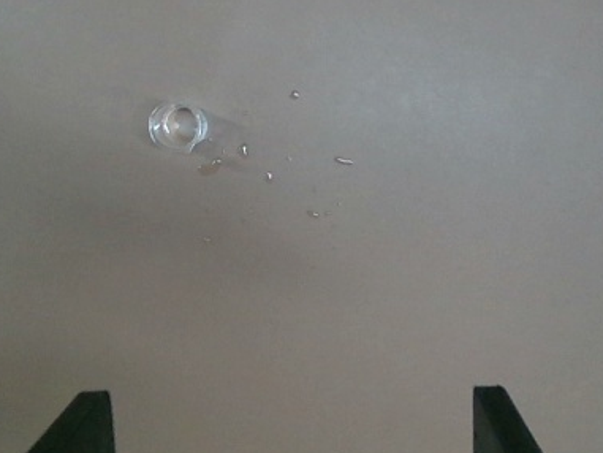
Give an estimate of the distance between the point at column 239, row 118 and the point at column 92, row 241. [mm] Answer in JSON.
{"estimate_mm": 210}

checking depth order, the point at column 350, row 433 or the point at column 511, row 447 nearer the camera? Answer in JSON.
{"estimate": "point at column 511, row 447"}

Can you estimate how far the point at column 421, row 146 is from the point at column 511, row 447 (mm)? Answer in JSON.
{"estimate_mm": 564}

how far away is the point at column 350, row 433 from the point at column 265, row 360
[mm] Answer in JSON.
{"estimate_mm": 131}

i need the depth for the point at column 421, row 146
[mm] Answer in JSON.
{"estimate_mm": 662}

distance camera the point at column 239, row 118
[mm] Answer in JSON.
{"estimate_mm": 657}

